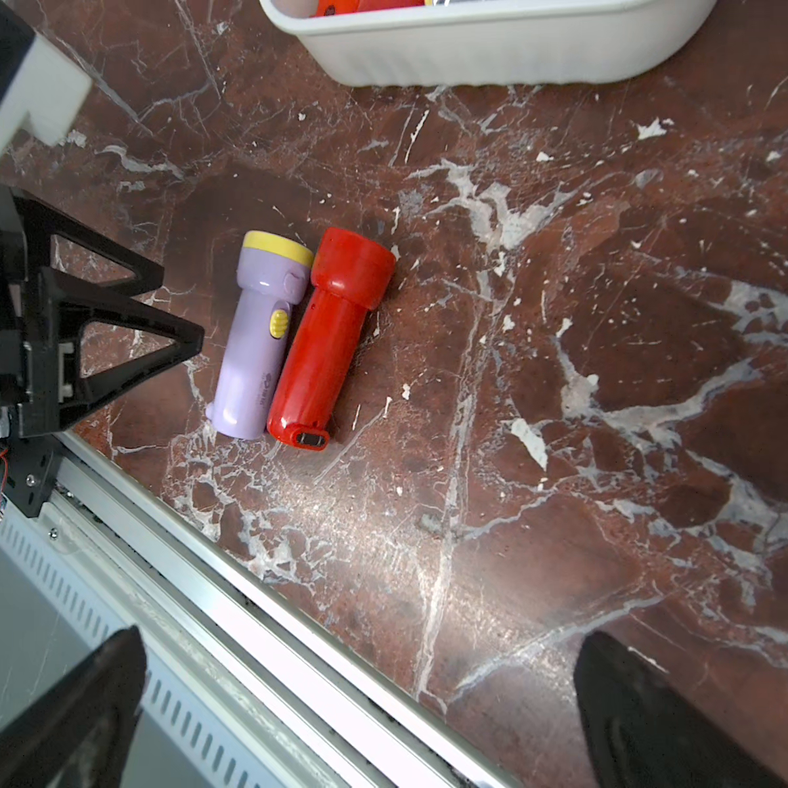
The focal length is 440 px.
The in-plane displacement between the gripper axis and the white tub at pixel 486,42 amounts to 6.2 cm right and 13.6 cm up.
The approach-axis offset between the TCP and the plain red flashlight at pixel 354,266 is 18.5 cm.
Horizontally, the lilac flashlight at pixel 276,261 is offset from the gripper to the left.
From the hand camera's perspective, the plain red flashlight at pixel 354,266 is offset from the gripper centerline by 3.9 cm up.
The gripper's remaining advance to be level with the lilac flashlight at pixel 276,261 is 20.9 cm.
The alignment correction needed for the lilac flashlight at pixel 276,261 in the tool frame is 5.0 cm left and 3.7 cm up.
